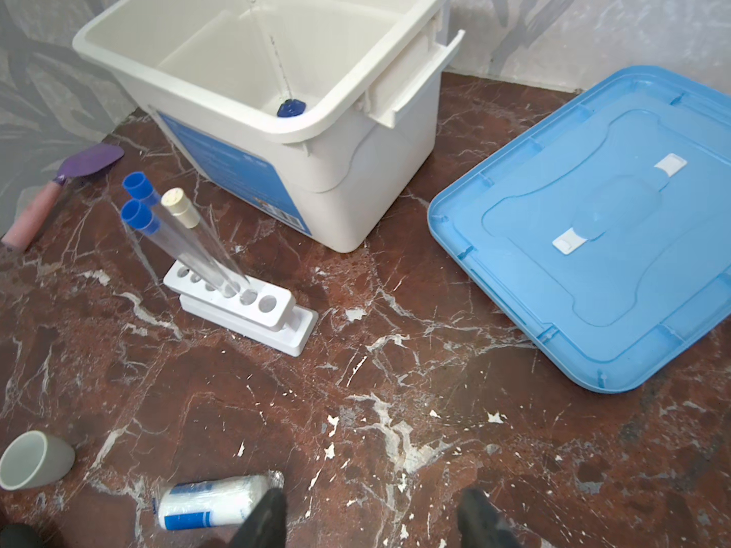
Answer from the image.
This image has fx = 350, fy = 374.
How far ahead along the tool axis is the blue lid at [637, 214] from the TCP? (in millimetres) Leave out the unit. 275
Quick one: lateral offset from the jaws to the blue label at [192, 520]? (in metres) left by 0.133
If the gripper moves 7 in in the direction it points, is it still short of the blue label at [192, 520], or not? nope
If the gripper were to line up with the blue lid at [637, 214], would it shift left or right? right
